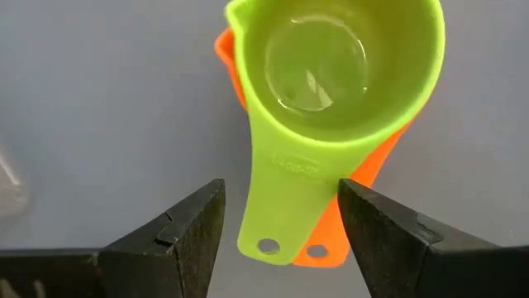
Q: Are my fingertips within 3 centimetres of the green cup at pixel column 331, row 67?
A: Nope.
